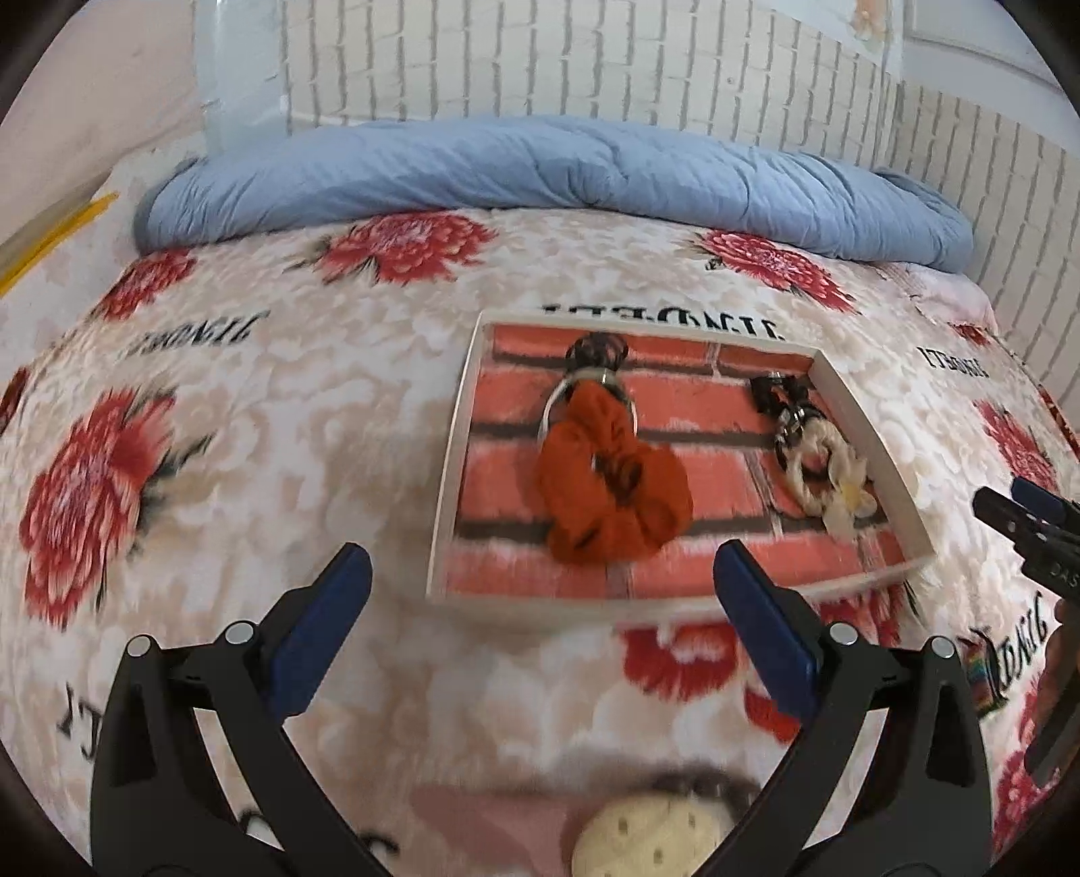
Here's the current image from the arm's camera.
The real-world width of the orange scrunchie is close to 7.1 centimeters.
The image puts the flower at (755, 257) at a depth of 58.0 centimeters.
Checking the orange scrunchie against the blue duvet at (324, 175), the one with less depth is the orange scrunchie.
